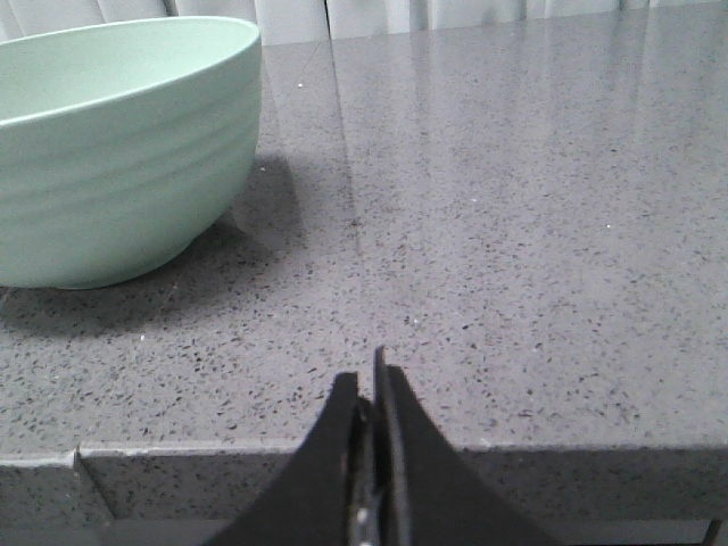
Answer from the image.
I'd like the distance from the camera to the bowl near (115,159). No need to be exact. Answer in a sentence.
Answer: Measured from the camera, the bowl near (115,159) is 201 millimetres away.
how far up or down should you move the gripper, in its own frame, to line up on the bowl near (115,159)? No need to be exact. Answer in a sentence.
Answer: The up/down move of the end effector in its own frame that lines it up with the bowl near (115,159) is 34 millimetres up.
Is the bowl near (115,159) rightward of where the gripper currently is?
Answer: no
